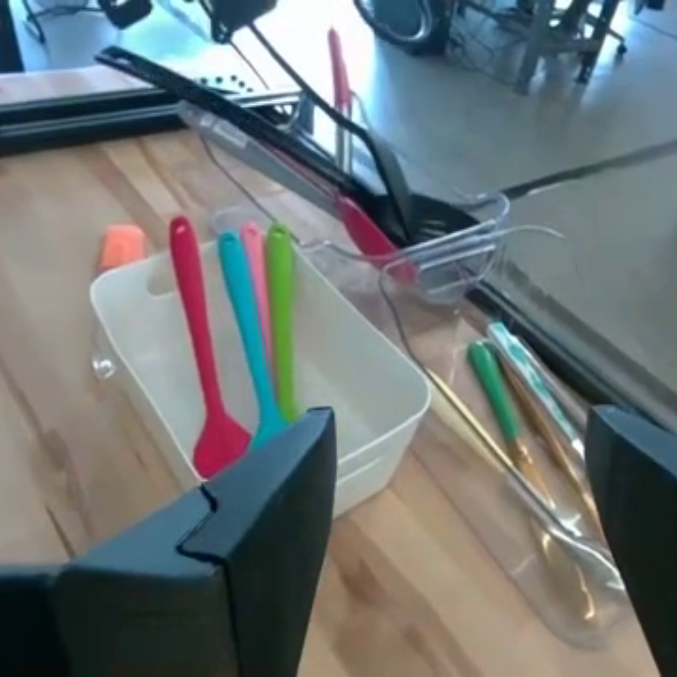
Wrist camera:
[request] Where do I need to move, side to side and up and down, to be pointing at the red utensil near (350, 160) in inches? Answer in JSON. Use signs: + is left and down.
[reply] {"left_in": 2.7, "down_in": -0.4}
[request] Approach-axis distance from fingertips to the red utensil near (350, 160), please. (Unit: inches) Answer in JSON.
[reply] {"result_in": 17.2}
